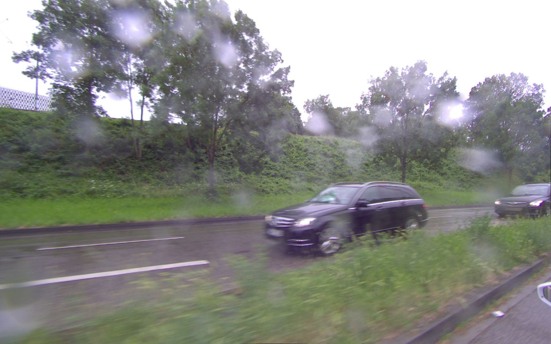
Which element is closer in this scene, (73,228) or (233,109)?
(73,228)

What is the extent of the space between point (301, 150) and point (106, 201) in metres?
18.7

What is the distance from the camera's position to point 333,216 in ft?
19.3

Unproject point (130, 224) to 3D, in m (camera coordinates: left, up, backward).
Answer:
(5.23, -1.74, -10.03)

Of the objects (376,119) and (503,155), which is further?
(503,155)

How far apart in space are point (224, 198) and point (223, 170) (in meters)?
7.07

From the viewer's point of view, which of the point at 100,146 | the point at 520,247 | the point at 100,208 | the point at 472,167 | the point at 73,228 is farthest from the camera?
the point at 472,167

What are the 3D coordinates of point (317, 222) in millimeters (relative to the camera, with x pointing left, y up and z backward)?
(-840, -977, -5988)

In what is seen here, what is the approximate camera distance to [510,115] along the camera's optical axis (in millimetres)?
26951

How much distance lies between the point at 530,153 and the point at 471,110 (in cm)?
1176

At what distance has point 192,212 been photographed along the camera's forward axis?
455 inches

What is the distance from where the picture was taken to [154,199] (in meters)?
14.8

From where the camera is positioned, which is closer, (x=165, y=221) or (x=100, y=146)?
(x=165, y=221)

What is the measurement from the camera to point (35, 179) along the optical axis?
15.4 meters

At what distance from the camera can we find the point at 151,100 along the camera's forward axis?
41.3ft

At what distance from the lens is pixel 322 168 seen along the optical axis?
1038 inches

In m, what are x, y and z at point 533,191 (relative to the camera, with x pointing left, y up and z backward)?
(-12.47, -0.82, -13.76)

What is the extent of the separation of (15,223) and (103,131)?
1499cm

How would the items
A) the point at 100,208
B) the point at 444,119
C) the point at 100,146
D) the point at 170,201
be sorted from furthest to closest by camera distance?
the point at 100,146, the point at 444,119, the point at 170,201, the point at 100,208

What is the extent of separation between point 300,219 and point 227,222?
633 centimetres

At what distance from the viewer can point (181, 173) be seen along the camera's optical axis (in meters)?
20.5

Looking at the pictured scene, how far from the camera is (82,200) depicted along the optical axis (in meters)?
13.6

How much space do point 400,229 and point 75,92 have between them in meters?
21.0
